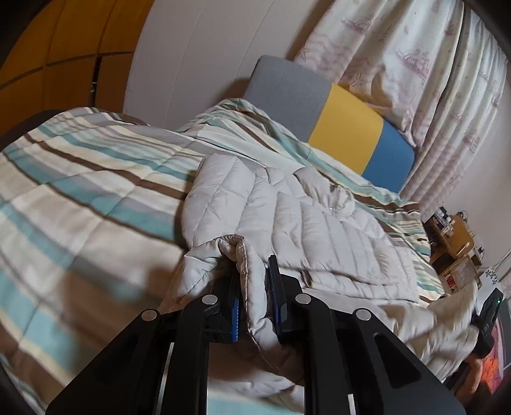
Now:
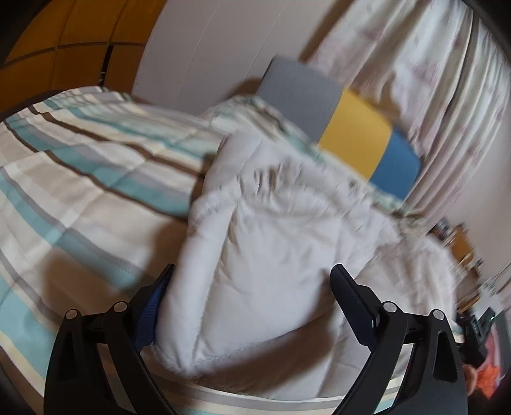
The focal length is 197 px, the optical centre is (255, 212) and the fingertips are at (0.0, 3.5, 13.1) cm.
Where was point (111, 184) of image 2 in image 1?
[108, 212]
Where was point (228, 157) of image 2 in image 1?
[203, 183]
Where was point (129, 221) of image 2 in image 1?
[125, 245]
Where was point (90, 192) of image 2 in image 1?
[90, 221]
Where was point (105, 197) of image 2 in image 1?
[104, 225]
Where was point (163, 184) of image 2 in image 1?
[151, 208]
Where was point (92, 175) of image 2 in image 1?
[90, 204]
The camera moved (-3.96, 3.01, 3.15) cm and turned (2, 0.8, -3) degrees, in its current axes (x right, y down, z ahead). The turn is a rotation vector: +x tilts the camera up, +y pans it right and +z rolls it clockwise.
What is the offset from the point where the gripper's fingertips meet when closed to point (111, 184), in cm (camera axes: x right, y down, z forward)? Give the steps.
Same point in image 1: (108, 212)
Lens distortion: too large to triangulate
Estimated depth: about 18.5 cm
Right of the camera: about -17.0 cm
Down from the camera: about -3.3 cm
Offset = (right, down, depth) - fingertips = (-17.0, -3.3, 18.5) - (0.0, 3.5, 13.1) = (-17.0, -6.8, 5.4) cm
Between the fingers? no
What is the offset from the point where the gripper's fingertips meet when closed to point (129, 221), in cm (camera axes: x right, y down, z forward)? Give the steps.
Same point in image 1: (125, 245)
Lens distortion: too large to triangulate
Estimated depth: about 16.5 cm
Right of the camera: about -12.4 cm
Down from the camera: about 0.9 cm
Offset = (right, down, depth) - fingertips = (-12.4, 0.9, 16.5) - (0.0, 3.5, 13.1) = (-12.4, -2.6, 3.4) cm
Between the fingers? no
